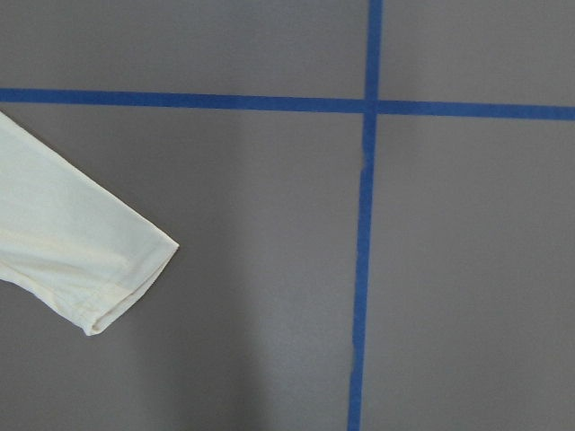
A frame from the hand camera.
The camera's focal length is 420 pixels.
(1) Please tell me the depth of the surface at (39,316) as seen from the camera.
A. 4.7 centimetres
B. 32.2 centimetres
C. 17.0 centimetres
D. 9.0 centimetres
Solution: B
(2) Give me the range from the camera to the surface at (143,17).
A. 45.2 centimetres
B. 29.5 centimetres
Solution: B
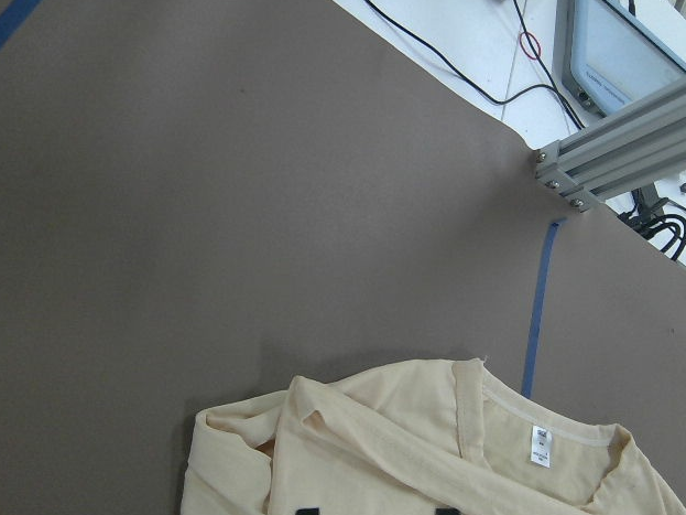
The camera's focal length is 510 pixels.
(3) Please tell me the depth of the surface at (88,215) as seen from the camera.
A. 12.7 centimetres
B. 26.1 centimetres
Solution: B
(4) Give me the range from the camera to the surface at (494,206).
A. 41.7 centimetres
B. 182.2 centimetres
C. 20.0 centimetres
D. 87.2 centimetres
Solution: A
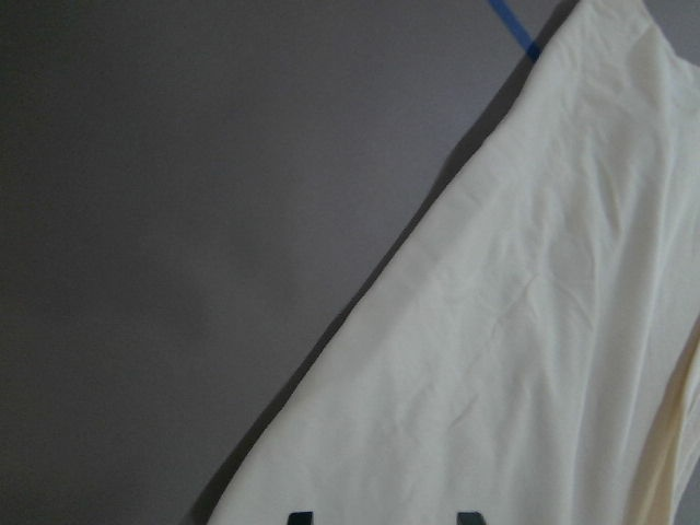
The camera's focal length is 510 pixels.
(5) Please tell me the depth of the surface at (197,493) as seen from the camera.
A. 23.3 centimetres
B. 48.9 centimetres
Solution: A
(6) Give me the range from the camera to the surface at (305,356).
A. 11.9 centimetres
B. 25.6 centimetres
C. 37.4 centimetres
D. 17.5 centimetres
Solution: B
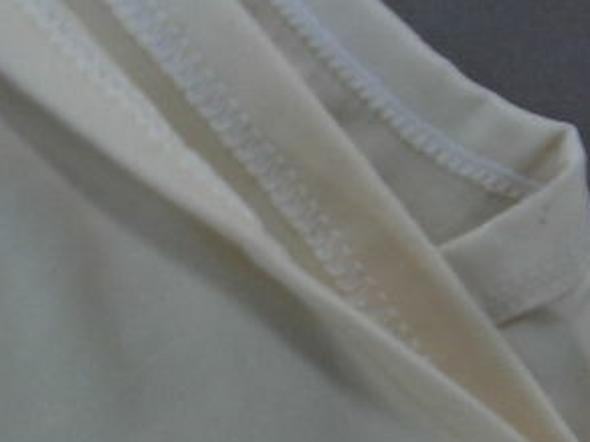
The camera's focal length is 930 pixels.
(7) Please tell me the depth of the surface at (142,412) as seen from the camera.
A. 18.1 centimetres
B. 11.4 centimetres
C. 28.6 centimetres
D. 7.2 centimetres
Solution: A
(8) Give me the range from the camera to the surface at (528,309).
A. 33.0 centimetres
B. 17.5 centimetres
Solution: B
